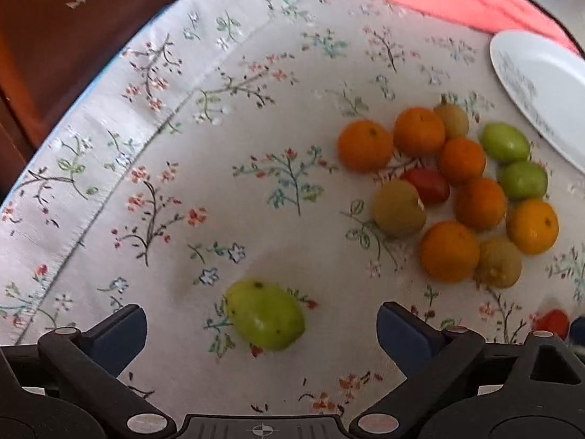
Would the centre of the photo get closer to the floral cloth located at (194,173) if the floral cloth located at (194,173) were nudged slightly rightward? -> yes
Exchanging the green fruit located at (267,316) with the orange located at (449,252), does the orange located at (449,252) travel toward the image's left or right side? -> left
